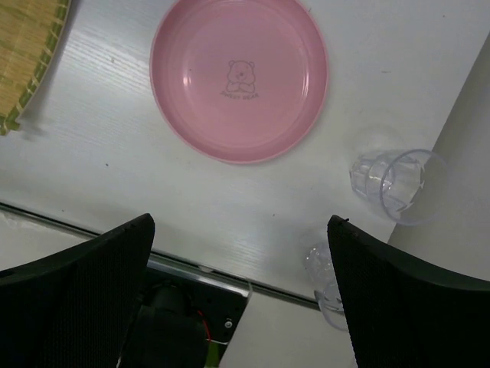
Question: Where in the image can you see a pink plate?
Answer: (239, 77)

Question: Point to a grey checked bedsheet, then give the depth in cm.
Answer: No grey checked bedsheet in view, so I can't say.

